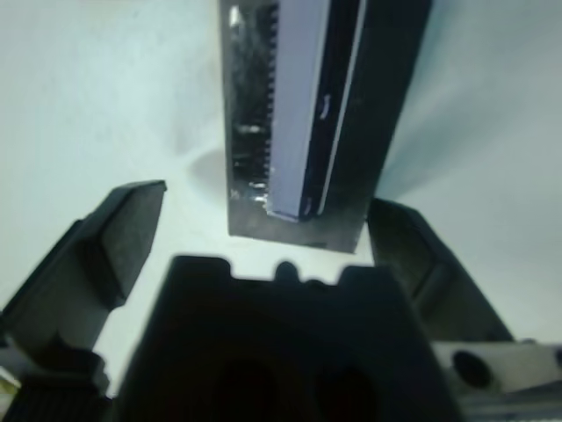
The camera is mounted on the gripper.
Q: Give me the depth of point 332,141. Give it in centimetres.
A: about 9.1 cm
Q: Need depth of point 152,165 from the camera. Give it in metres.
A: about 0.128 m
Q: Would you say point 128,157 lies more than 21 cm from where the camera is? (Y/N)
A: N
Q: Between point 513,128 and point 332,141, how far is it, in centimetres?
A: about 6.8 cm
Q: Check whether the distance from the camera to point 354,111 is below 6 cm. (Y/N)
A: N
